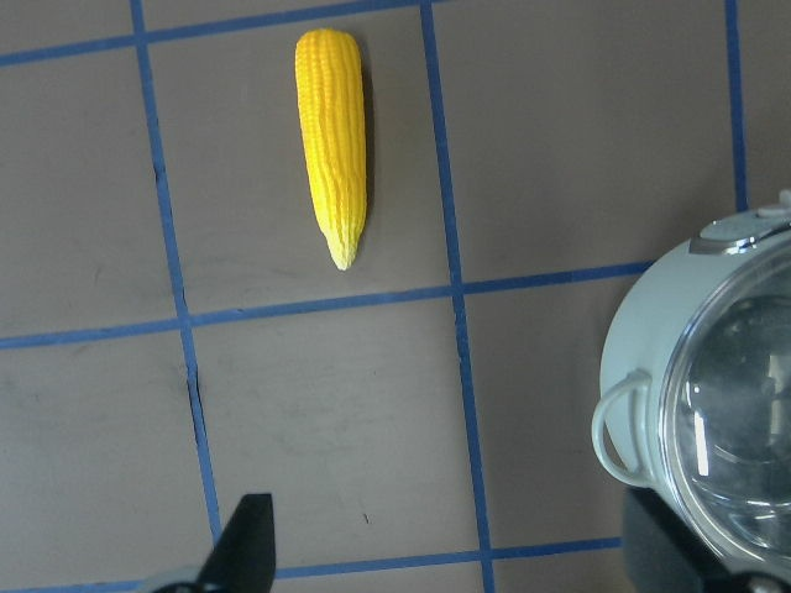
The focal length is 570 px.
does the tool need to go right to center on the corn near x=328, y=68 no
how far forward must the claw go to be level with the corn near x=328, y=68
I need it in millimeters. Around 287 mm forward.
